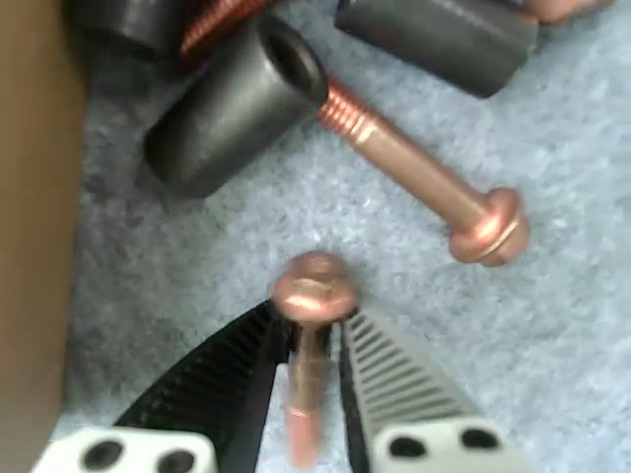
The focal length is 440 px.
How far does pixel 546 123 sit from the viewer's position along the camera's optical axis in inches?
4.10

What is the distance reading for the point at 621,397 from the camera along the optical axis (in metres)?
0.149

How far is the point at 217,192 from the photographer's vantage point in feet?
0.344

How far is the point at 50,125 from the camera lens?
0.082 metres

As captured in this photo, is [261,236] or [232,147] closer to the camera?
[232,147]

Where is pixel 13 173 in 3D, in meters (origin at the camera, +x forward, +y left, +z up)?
(0.073, 0.049, 0.010)

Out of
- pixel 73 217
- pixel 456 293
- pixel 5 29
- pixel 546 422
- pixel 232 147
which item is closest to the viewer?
pixel 5 29

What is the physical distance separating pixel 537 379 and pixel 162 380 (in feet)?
0.373

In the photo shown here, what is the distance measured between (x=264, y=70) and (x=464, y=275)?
0.079 meters

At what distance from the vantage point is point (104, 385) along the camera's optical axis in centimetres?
12.7

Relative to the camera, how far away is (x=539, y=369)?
0.139 metres

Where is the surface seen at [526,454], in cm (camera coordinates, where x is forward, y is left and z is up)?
(15.7, -7.5, -7.7)

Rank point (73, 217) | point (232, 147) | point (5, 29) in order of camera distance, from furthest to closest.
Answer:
1. point (73, 217)
2. point (232, 147)
3. point (5, 29)

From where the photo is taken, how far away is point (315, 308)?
4.05 inches

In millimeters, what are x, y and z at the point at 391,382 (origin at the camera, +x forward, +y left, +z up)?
(89, -15, -29)

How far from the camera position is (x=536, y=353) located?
136mm

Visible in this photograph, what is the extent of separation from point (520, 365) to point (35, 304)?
0.131 metres

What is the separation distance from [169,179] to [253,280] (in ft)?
0.126

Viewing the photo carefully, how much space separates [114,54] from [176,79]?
1.3 centimetres

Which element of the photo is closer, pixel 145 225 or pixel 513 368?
pixel 145 225

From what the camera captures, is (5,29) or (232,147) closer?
(5,29)

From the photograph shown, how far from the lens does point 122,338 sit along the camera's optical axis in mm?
121

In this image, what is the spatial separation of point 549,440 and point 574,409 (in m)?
0.015
